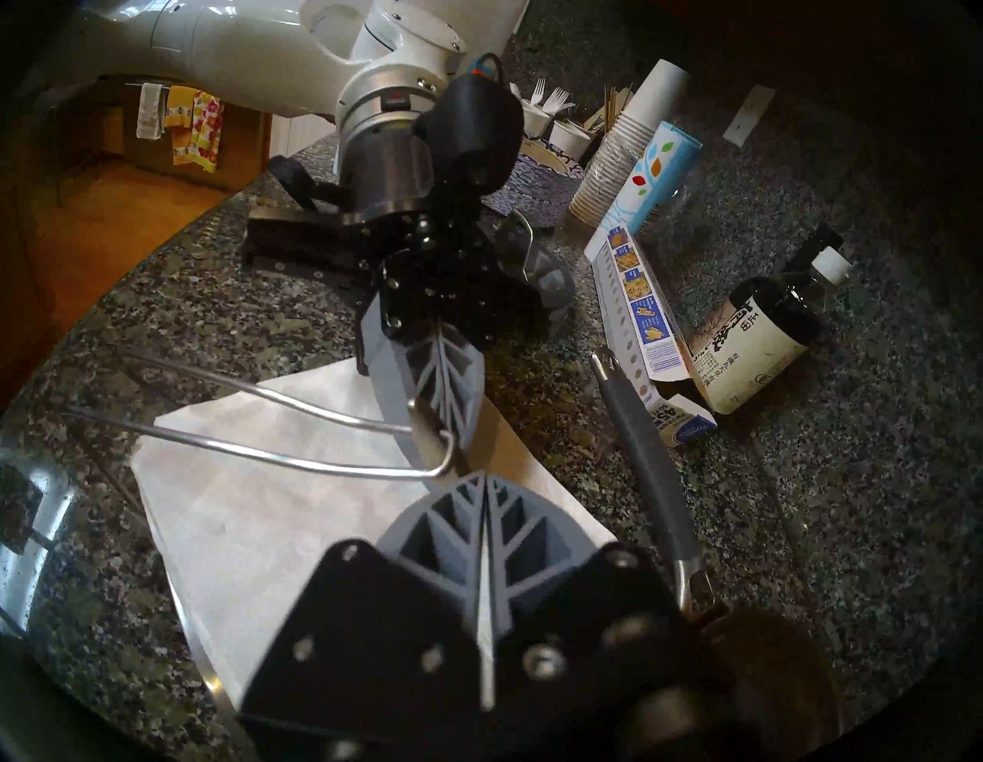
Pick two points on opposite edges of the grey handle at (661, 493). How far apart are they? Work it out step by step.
Real size ≈ 15.7 cm
Edges: (608, 348), (692, 577)
Size in pixels = √((692 − 608)² + (577 − 348)²) = 244 px
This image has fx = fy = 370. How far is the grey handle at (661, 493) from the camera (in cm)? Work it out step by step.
Distance = focal length × real size ÷ size in pixels = 370 × 15.7 ÷ 244 = 23.8 cm
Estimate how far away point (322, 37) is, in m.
0.20
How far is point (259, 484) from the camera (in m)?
0.14
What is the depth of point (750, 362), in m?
0.31
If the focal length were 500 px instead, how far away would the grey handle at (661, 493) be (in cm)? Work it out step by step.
Distance = focal length × real size ÷ size in pixels = 500 × 15.7 ÷ 244 = 32.2 cm
